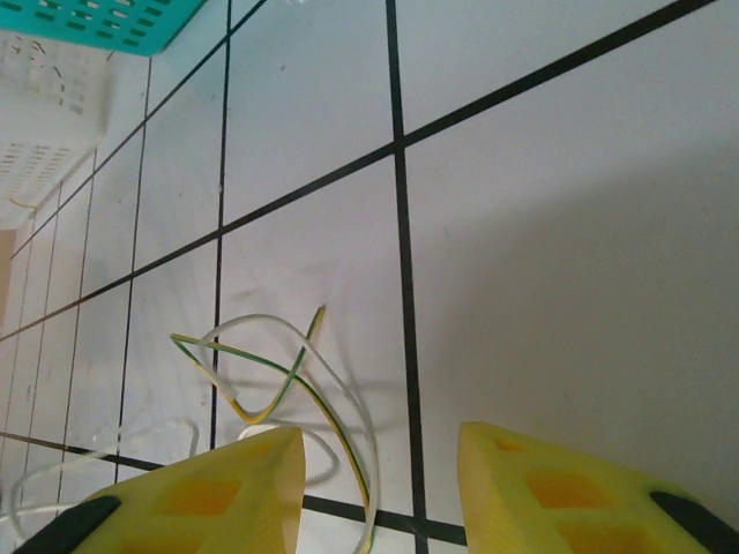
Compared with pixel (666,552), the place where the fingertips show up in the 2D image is higher.
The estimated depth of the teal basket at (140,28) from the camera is 0.249 m.
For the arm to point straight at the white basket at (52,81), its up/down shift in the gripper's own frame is 0.057 m up.
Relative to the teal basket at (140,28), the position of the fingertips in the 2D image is lower.
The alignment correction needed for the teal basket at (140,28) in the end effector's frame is 0.129 m left and 0.086 m up.
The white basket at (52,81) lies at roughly 0.310 m from the camera.
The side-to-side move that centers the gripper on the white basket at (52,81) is 0.220 m left.
